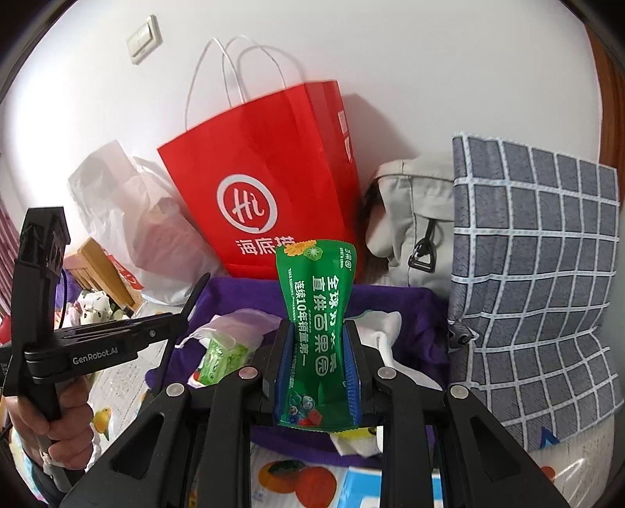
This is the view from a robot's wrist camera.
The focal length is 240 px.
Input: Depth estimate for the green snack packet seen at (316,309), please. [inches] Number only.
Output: 4.5
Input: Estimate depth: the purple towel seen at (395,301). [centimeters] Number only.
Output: 28.0
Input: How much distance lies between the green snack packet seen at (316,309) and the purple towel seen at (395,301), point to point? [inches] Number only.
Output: 7.5
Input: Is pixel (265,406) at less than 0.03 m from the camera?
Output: No
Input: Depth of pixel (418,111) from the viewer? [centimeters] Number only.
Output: 25.3
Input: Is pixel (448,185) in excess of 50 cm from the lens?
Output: No
